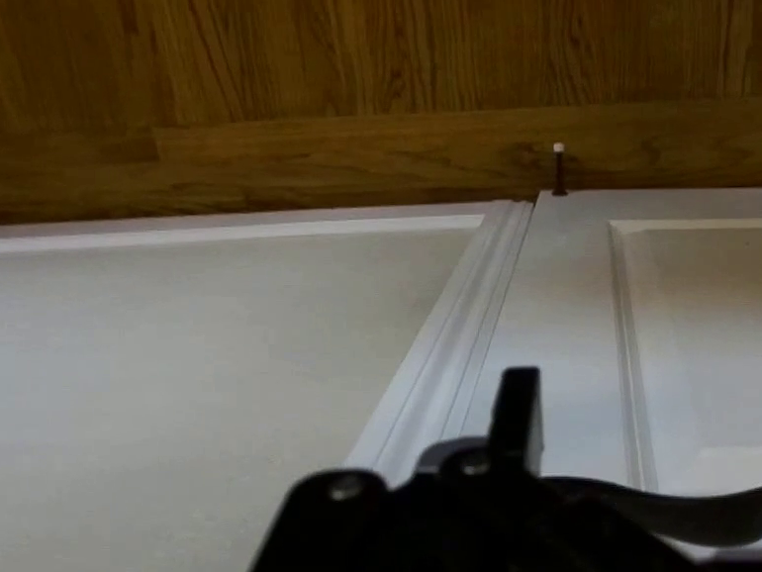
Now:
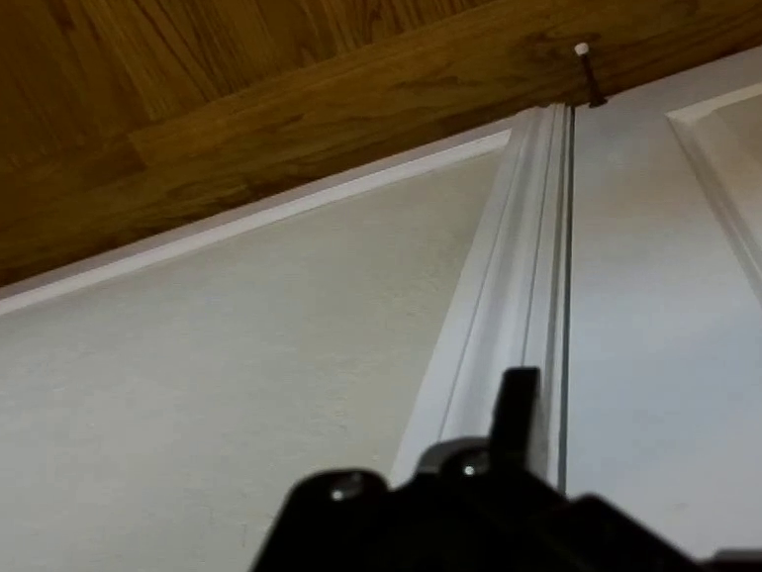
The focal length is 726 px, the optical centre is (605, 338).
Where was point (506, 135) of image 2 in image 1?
[479, 218]
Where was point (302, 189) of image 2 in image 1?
[292, 214]
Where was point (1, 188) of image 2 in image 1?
[19, 143]
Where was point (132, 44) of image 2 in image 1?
[182, 59]
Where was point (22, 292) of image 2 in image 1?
[9, 237]
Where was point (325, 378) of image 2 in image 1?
[301, 380]
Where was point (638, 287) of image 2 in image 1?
[548, 370]
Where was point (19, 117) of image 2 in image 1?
[59, 89]
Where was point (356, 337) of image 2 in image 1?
[329, 355]
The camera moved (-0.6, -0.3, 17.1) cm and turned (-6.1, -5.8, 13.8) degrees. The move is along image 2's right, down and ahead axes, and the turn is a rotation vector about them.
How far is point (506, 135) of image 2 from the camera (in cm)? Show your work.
Same point in image 1: (479, 218)
Lens distortion: small
With the camera's turn undone = (479, 218) rotated by (6.1, 5.8, -13.8) degrees = (517, 165)
Disparity in y = 165 − 135 = 30 px
Pixels from centre = 165 − 338 = -173 px
Depth = (focal length × move down − pixels from centre × move ahead) / disparity = (726 × (-0.3) − (-173) × 17.1) / 30 = (-217.8 − (-2958.3)) / 30 = 2740.5 / 30 = 91.3 cm
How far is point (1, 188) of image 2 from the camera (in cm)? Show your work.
Same point in image 1: (19, 143)
Lens distortion: small
With the camera's turn undone = (19, 143) rotated by (6.1, 5.8, -13.8) degrees = (84, 208)
Disparity in x = 84 − 1 = 83 px
Pixels from centre = 84 − 605 = -521 px
Depth = (focal length × move right − pixels from centre × move ahead) / disparity = (726 × (-0.6) − (-521) × 17.1) / 83 = (-435.6 − (-8909.1)) / 83 = 8473.5 / 83 = 102.1 cm
